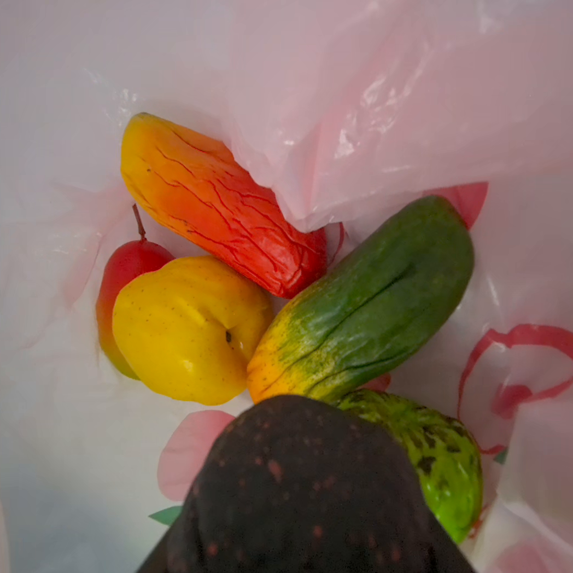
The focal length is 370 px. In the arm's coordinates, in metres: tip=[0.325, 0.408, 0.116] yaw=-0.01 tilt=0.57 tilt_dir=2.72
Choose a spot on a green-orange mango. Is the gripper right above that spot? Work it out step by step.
Green-orange mango: at (365, 306)
Spot straight below the gripper: (391, 409)
Offset right in the image ≈ -0.008 m
Offset up in the image ≈ 0.043 m
Image right, in the arm's axes = (cos(yaw), sin(yaw)) = (cos(-0.01), sin(-0.01)) = (1.000, -0.010)
Image up, in the arm's axes = (-sin(yaw), cos(yaw)) = (0.010, 1.000)
Move = offset right * image right + offset up * image up = -0.008 * (1.000, -0.010) + 0.043 * (0.010, 1.000) = (-0.008, 0.043) m
New position = tip + move = (0.325, 0.408) + (-0.008, 0.043) = (0.317, 0.451) m
Length of the move = sqrt((-0.008)^2 + 0.043^2) = 0.044 m
Lined up (within 0.02 m)? 0.044 >= 0.02, so no
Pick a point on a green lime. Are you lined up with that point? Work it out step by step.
Green lime: at (439, 466)
Spot straight below the gripper: (391, 409)
Offset right in the image ≈ 0.021 m
Offset up in the image ≈ -0.014 m
Image right, in the arm's axes = (cos(yaw), sin(yaw)) = (cos(-0.01), sin(-0.01)) = (1.000, -0.010)
Image up, in the arm's axes = (-sin(yaw), cos(yaw)) = (0.010, 1.000)
Move = offset right * image right + offset up * image up = 0.021 * (1.000, -0.010) + (-0.014) * (0.010, 1.000) = (0.021, -0.014) m
New position = tip + move = (0.325, 0.408) + (0.021, -0.014) = (0.346, 0.394) m
Length of the move = sqrt(0.021^2 + (-0.014)^2) = 0.025 m
Lined up (within 0.02 m)? 0.025 >= 0.02, so no
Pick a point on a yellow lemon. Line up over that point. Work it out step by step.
Yellow lemon: at (182, 329)
Spot straight below the gripper: (391, 409)
Offset right in the image ≈ -0.086 m
Offset up in the image ≈ 0.027 m
Image right, in the arm's axes = (cos(yaw), sin(yaw)) = (cos(-0.01), sin(-0.01)) = (1.000, -0.010)
Image up, in the arm's axes = (-sin(yaw), cos(yaw)) = (0.010, 1.000)
Move = offset right * image right + offset up * image up = -0.086 * (1.000, -0.010) + 0.027 * (0.010, 1.000) = (-0.086, 0.028) m
New position = tip + move = (0.325, 0.408) + (-0.086, 0.028) = (0.239, 0.436) m
Length of the move = sqrt((-0.086)^2 + 0.028^2) = 0.090 m
Lined up before moving (within 0.02 m)? 0.090 >= 0.02, so no
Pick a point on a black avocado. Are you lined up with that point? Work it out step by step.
Black avocado: at (303, 510)
Spot straight below the gripper: (391, 409)
Offset right in the image ≈ 0.012 m (measured in the arm's xy plane; from this camera angle, the point appears left of the landing spot)
Offset up in the image ≈ 0.025 m (measured in the arm's xy plane; from this camera angle, the point appears below the landing spot)
Image right, in the arm's axes = (cos(yaw), sin(yaw)) = (cos(-0.01), sin(-0.01)) = (1.000, -0.010)
Image up, in the arm's axes = (-sin(yaw), cos(yaw)) = (0.010, 1.000)
Move = offset right * image right + offset up * image up = 0.012 * (1.000, -0.010) + 0.025 * (0.010, 1.000) = (0.012, 0.025) m
New position = tip + move = (0.325, 0.408) + (0.012, 0.025) = (0.337, 0.433) m
Length of the move = sqrt(0.012^2 + 0.025^2) = 0.028 m
Lined up (within 0.02 m)? 0.028 >= 0.02, so no
